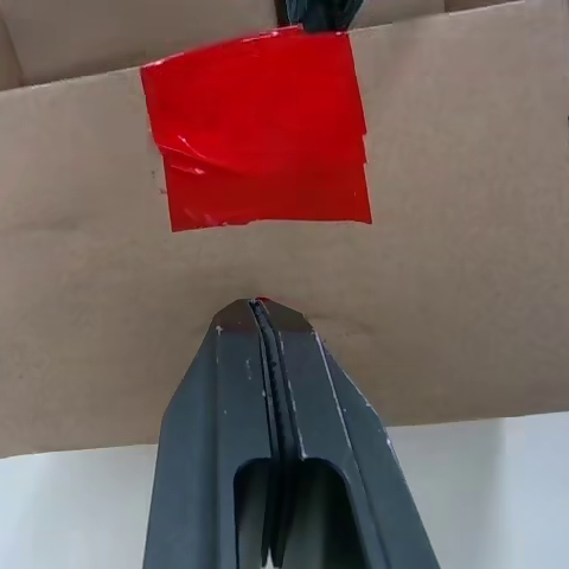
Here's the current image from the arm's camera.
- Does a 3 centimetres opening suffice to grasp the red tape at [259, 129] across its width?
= no
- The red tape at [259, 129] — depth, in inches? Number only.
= 4.2
